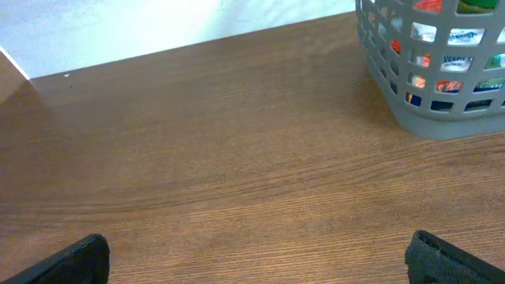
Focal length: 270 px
Is the basket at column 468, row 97 less than 20 inches from where the fingers end?
A: Yes
B: No
A: Yes
